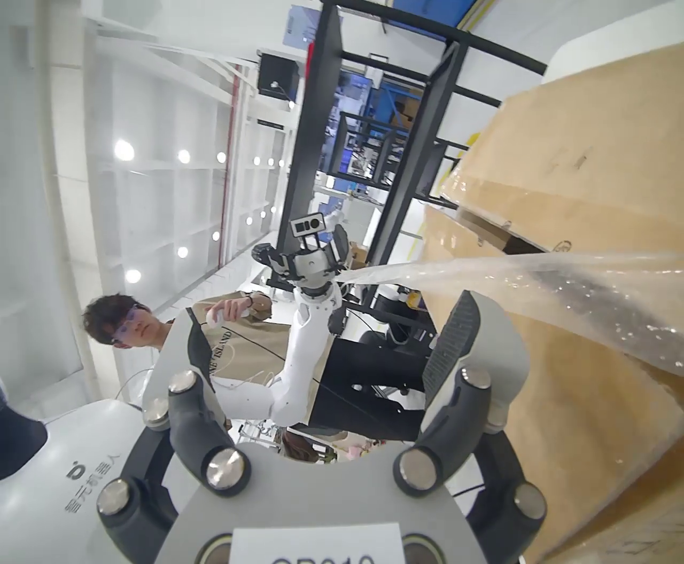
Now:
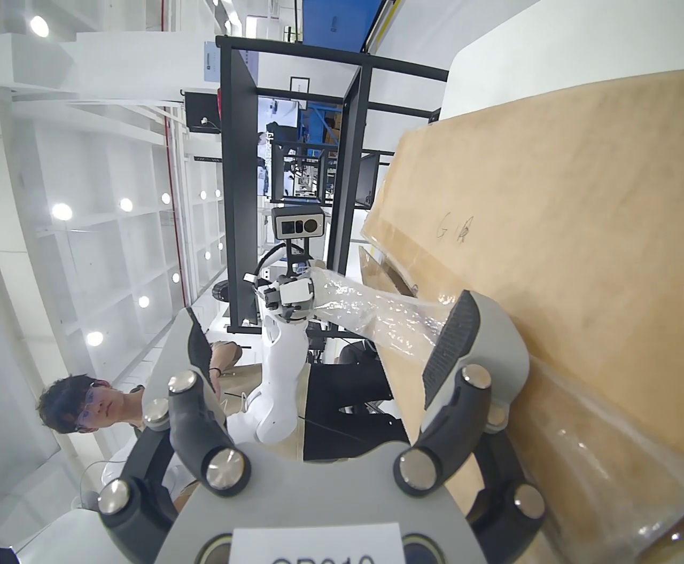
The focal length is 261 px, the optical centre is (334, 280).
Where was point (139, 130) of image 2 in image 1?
[209, 85]
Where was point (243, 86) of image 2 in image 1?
[332, 48]
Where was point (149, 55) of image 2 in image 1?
[232, 13]
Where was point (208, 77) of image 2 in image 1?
[287, 41]
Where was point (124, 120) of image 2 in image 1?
[196, 74]
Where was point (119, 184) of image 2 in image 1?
[181, 135]
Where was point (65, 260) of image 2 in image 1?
[121, 197]
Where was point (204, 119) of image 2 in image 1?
[274, 84]
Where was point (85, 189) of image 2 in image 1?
[150, 135]
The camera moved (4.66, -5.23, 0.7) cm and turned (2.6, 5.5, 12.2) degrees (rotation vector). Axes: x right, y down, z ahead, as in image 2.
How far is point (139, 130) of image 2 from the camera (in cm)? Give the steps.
Match in image 1: (209, 85)
Lens distortion: too large to triangulate
Depth ≈ 388.9 cm
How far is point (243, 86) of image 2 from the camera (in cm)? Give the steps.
Match in image 1: (332, 48)
Lens distortion: too large to triangulate
Depth ≈ 67.6 cm
